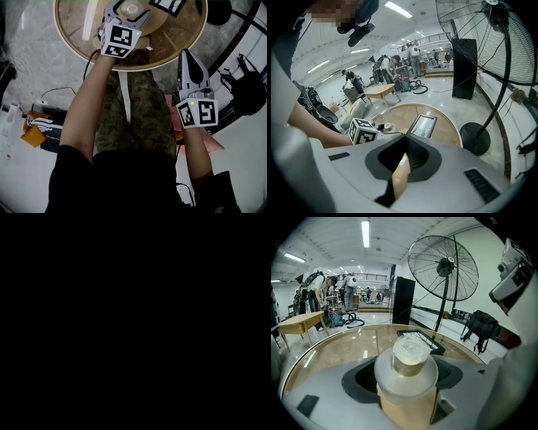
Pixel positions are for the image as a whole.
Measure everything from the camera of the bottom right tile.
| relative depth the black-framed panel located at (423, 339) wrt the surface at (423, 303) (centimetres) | -161.5 |
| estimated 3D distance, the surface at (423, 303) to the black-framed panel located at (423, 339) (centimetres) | 182.2 |
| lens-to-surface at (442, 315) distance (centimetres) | 117.3 |
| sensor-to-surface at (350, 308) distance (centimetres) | 228.1 |
